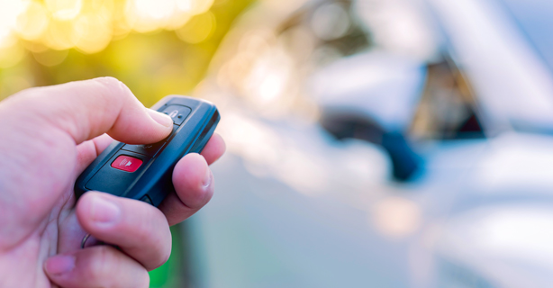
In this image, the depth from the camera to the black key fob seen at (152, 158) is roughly 7.0 in.
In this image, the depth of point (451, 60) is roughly 8.1 in.
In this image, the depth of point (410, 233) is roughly 7.7 in.
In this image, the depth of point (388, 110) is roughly 8.3 in.
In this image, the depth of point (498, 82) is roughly 7.6 in.
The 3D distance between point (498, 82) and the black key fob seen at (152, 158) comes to 5.5 in.
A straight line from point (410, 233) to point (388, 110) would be 2.1 in long.
